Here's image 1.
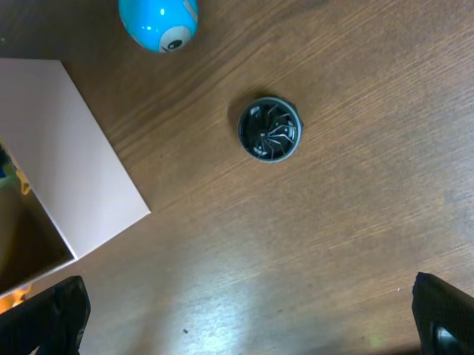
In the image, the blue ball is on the left.
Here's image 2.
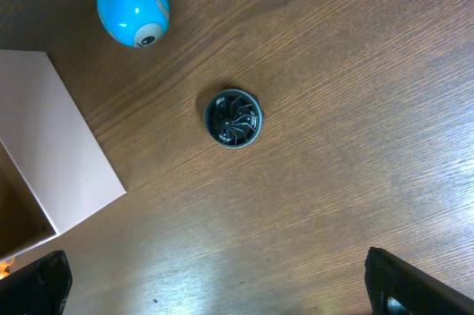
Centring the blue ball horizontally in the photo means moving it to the right.
